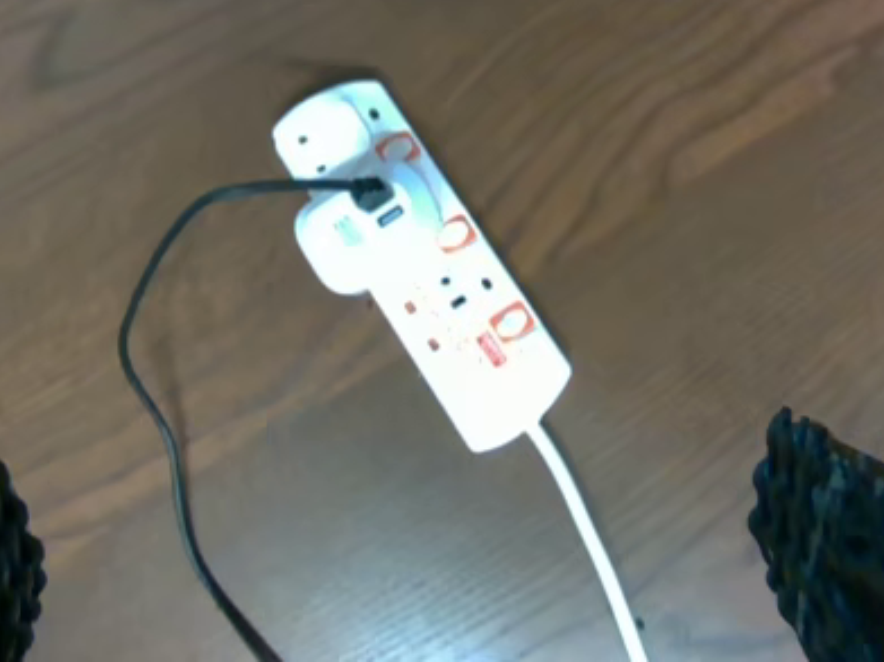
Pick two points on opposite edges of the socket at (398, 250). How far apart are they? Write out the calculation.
Real span ≈ 20.7 cm
Opposite edges: (301, 105), (522, 435)
Apparent span = sqrt((522 - 301)^2 + (435 - 105)^2) = 397 px
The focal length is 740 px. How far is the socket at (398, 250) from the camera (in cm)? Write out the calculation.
Distance = focal length * real span / apparent span = 740 * 20.7 / 397 = 38.6 cm
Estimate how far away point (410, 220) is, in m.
0.352
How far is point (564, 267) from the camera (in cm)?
39.8
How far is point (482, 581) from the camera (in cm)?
38.3
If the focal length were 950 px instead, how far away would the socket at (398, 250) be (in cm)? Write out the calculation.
Distance = focal length * real span / apparent span = 950 * 20.7 / 397 = 49.5 cm
